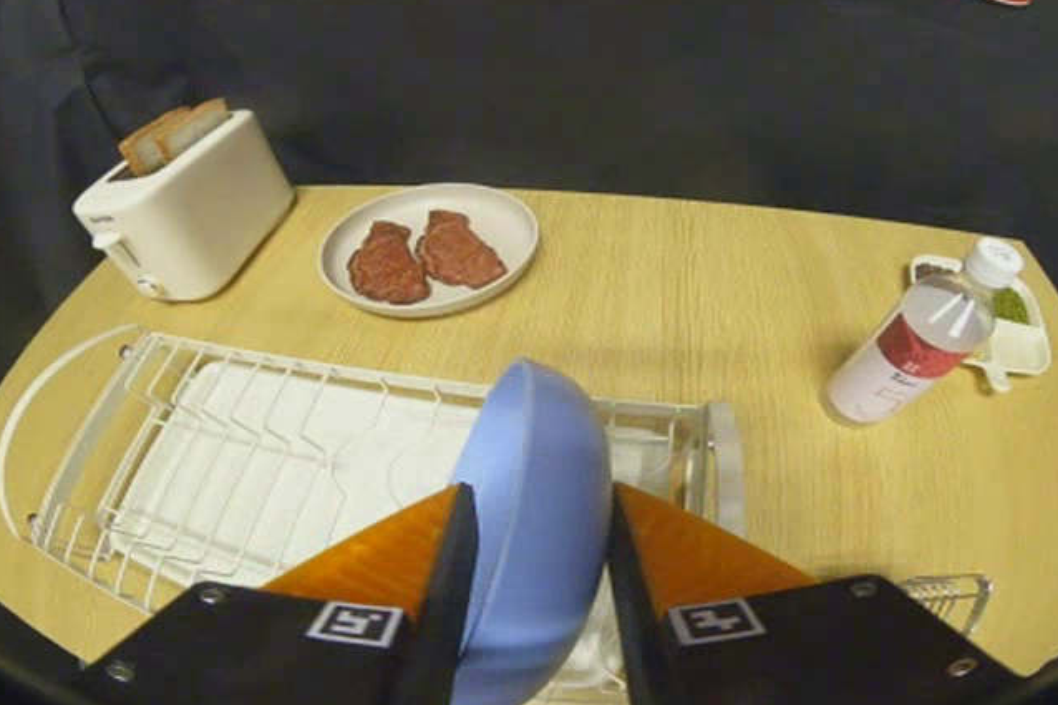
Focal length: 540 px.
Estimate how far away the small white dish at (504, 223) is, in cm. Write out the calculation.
True span ≈ 19.5 cm
Opposite edges: (321, 264), (538, 237)
Span in the image = sqrt((538 - 321)^2 + (264 - 237)^2) = 219 px
Depth = focal length * true span / span in the image = 540 * 19.5 / 219 = 48.1 cm
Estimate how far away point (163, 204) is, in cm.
36.5
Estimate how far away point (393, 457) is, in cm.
33.3
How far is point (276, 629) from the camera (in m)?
0.066
